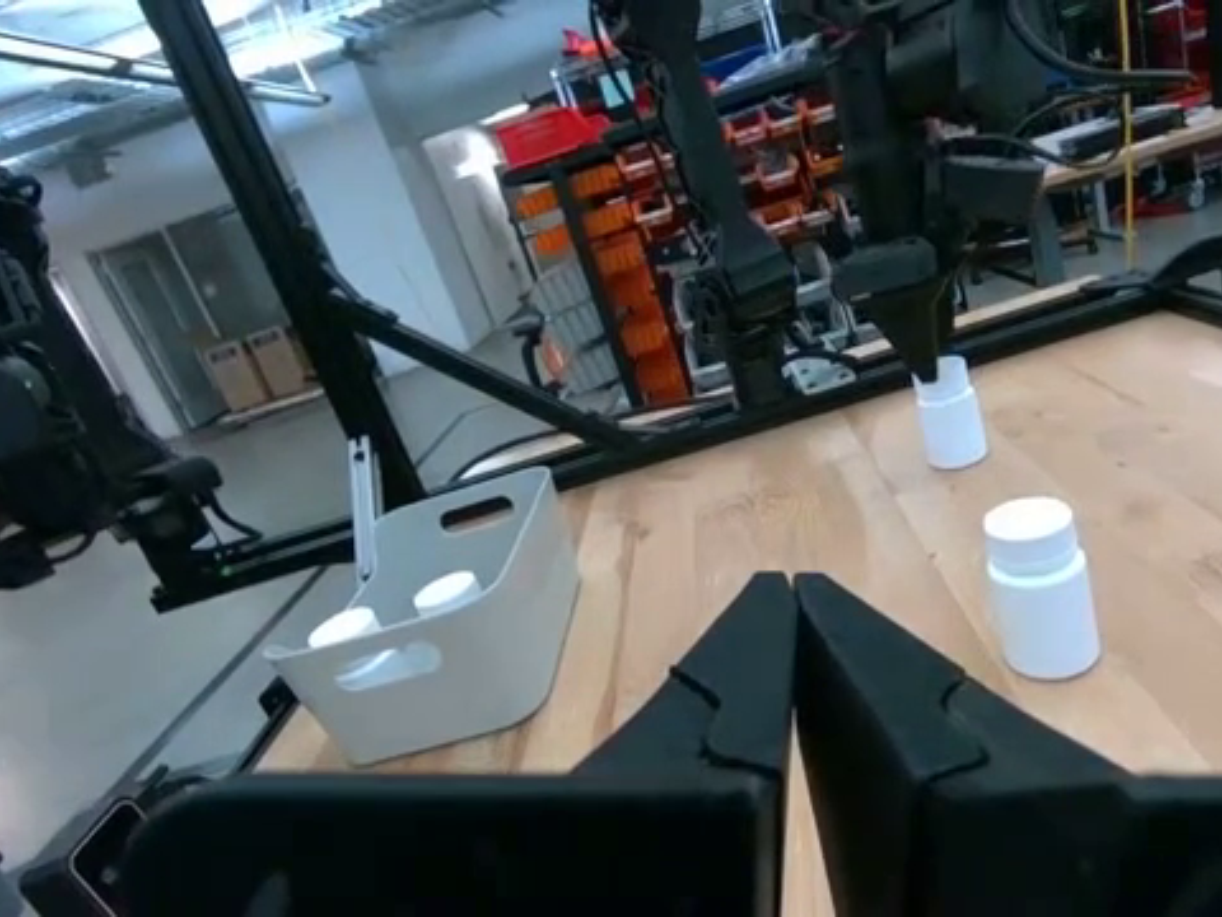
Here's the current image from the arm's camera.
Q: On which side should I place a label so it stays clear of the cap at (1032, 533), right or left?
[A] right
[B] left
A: [B] left
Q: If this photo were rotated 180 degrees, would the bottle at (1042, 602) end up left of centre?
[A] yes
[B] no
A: [A] yes
